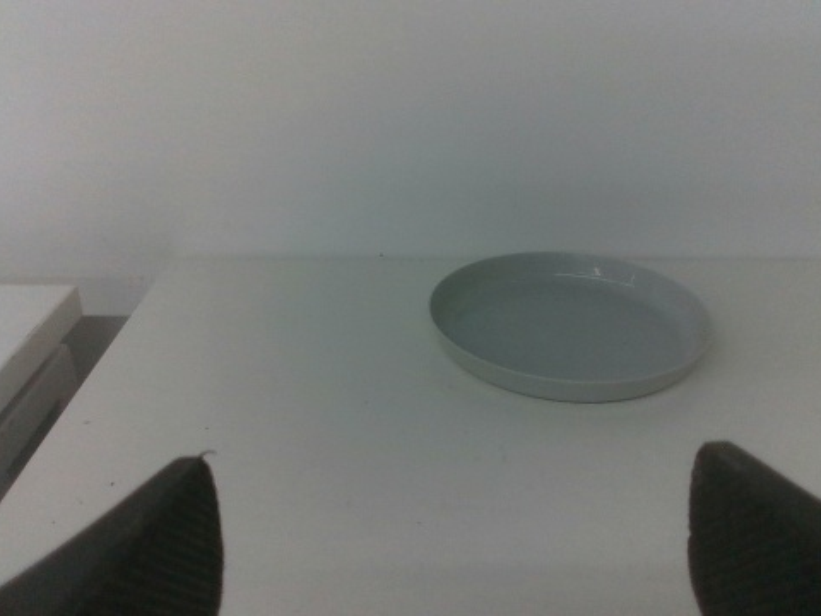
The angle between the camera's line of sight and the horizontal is 27 degrees.
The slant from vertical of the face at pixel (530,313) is 89 degrees.
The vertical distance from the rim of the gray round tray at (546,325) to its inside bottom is 0.017 metres.
